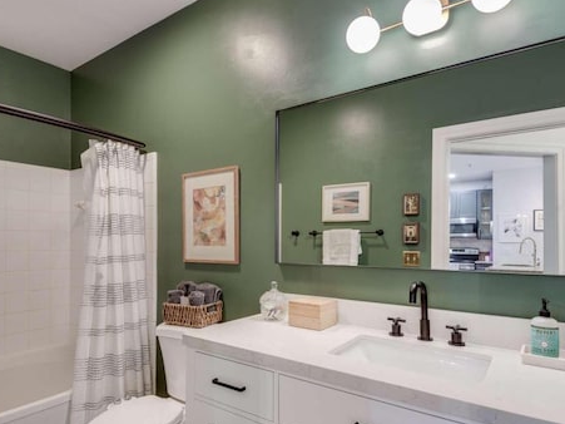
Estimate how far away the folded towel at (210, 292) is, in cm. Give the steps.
Opposite edges: (195, 290), (222, 290)
Actual size ≈ 14.9 cm
Size in the image = 222 - 195 = 27 px
Focal length ≈ 370 px
Depth = focal length × actual size / size in the image = 370 × 14.9 / 27 = 204.2 cm
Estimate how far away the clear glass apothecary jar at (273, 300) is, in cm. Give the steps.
Opposite edges: (273, 280), (273, 320)
Actual size ≈ 18.8 cm
Size in the image = 320 - 280 = 40 px
Depth = focal length × actual size / size in the image = 370 × 18.8 / 40 = 173.9 cm
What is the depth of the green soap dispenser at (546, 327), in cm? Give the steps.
Opposite edges: (544, 297), (544, 356)
Actual size ≈ 17.7 cm
Size in the image = 356 - 297 = 59 px
Depth = focal length × actual size / size in the image = 370 × 17.7 / 59 = 111.0 cm
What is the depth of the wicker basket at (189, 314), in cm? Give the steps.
Opposite edges: (162, 315), (222, 314)
Actual size ≈ 32.4 cm
Size in the image = √((222 - 162)² + (315 - 314)²) = 60 px
Depth = focal length × actual size / size in the image = 370 × 32.4 / 60 = 199.8 cm
